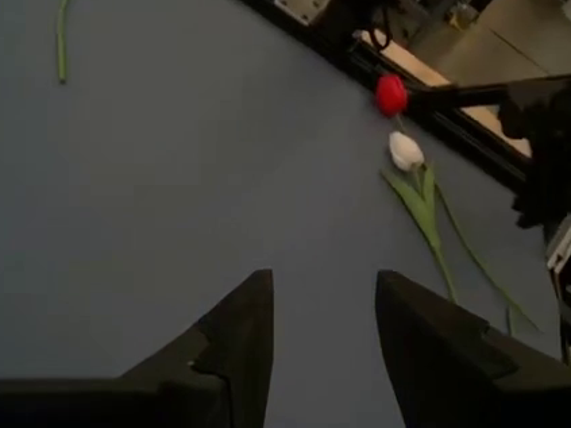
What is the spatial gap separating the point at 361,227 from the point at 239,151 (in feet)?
0.42

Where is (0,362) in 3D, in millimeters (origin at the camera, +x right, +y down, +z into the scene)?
(-143, 74, 217)

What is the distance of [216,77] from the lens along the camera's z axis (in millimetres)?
430

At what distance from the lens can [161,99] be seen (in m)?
0.38

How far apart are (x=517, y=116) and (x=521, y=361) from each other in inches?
13.06

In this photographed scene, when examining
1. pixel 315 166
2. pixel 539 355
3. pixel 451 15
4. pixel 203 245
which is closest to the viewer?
pixel 539 355

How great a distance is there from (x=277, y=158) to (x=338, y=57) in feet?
0.72

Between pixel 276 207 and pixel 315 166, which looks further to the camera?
pixel 315 166

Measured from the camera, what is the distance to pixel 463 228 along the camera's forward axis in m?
0.47

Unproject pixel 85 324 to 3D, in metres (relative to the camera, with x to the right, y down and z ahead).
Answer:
(-0.113, 0.062, 0.246)

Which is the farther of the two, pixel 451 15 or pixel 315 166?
pixel 451 15

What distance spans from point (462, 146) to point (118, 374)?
0.50 m

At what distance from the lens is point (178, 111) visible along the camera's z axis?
0.38 meters

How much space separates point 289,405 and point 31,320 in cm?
15.7

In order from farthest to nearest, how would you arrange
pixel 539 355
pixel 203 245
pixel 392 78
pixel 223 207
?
1. pixel 392 78
2. pixel 223 207
3. pixel 203 245
4. pixel 539 355

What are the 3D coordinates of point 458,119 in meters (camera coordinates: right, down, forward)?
(0.231, -0.126, 0.581)

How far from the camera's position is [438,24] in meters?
3.31

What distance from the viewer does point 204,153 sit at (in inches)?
14.31

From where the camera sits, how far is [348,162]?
44.9 cm

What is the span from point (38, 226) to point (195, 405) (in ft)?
0.86

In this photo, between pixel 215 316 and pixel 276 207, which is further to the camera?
pixel 276 207

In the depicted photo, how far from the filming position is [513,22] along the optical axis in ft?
13.65

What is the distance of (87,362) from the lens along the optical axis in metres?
0.23
